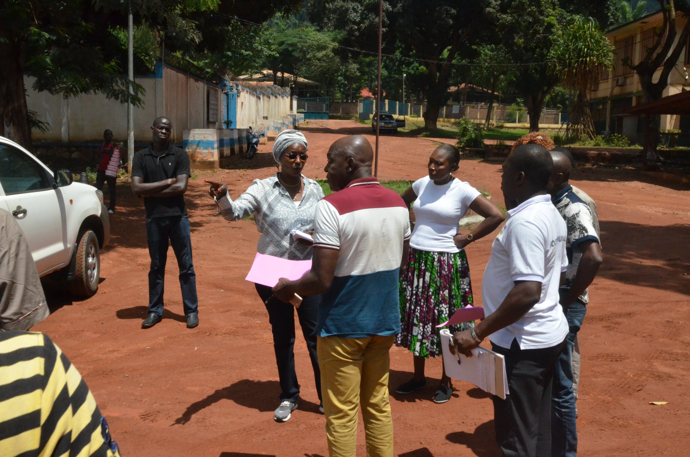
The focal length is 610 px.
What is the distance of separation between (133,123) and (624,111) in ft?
51.7

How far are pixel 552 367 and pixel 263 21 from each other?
18761 mm

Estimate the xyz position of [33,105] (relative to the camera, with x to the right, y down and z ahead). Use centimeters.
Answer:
(-856, -337, 1684)

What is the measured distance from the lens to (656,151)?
21125mm

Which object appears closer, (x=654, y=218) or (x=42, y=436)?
(x=42, y=436)

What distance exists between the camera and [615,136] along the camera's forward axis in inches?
1093

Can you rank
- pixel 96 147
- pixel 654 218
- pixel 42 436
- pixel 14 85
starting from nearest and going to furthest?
pixel 42 436 → pixel 14 85 → pixel 654 218 → pixel 96 147

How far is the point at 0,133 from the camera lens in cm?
1048

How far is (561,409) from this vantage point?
10.7 feet

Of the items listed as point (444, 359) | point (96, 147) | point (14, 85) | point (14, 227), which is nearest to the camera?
point (14, 227)

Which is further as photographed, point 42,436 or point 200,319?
point 200,319

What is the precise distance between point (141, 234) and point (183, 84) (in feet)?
32.0

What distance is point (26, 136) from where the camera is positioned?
428 inches

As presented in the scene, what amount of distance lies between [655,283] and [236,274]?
17.6ft

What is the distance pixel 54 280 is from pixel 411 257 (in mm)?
4308

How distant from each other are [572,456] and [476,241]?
7.86 metres

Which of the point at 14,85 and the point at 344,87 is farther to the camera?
the point at 344,87

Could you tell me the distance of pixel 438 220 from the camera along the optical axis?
432 centimetres

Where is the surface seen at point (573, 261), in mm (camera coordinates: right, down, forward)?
(1196, 171, 3209)

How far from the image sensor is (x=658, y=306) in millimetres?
6730

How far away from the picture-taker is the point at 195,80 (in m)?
20.8

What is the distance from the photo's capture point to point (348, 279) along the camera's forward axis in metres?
2.84

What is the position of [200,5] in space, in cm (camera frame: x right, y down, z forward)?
(-267, -414, 1135)
